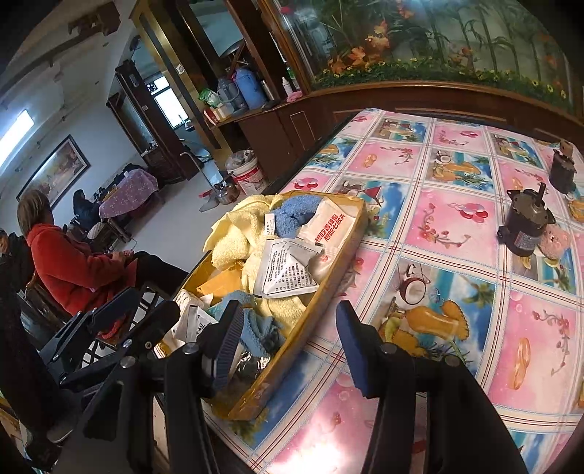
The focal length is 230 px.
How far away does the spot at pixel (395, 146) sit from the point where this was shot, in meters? 0.406 m
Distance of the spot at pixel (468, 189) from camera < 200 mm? nope
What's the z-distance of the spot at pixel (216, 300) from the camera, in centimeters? 26.5 cm
